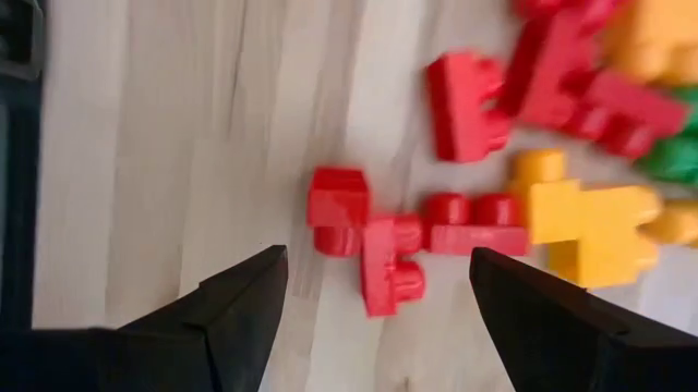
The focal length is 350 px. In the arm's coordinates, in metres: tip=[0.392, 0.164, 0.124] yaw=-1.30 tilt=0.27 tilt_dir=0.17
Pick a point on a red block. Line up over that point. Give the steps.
Red block: pixel (464, 75)
Where the gripper would land: (368, 223)
Gap right in the image: about 0.056 m
Gap up in the image: about 0.079 m
Image right, in the arm's axes = (cos(yaw), sin(yaw)) = (cos(-1.30), sin(-1.30)) = (0.267, -0.964)
Image up, in the arm's axes = (-sin(yaw), cos(yaw)) = (0.964, 0.267)
Move = gap right * image right + gap up * image up = 0.056 * (0.267, -0.964) + 0.079 * (0.964, 0.267) = (0.091, -0.033) m
Target = tip + move = (0.392, 0.164) + (0.091, -0.033) = (0.483, 0.131) m
Length of the move = sqrt(0.091^2 + (-0.033)^2) = 0.097 m
Lined up before moving (within 0.02 m)? 0.097 >= 0.02, so no
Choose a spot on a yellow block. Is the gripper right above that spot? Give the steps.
Yellow block: pixel (600, 260)
Where the gripper would land: (368, 223)
Gap right in the image: about 0.153 m
Gap up in the image: about -0.032 m
Image right, in the arm's axes = (cos(yaw), sin(yaw)) = (cos(-1.30), sin(-1.30)) = (0.267, -0.964)
Image up, in the arm's axes = (-sin(yaw), cos(yaw)) = (0.964, 0.267)
Move = gap right * image right + gap up * image up = 0.153 * (0.267, -0.964) + (-0.032) * (0.964, 0.267) = (0.010, -0.156) m
Target = tip + move = (0.392, 0.164) + (0.010, -0.156) = (0.402, 0.008) m
Length of the move = sqrt(0.010^2 + (-0.156)^2) = 0.156 m
Lined up (within 0.02 m)? 0.156 >= 0.02, so no
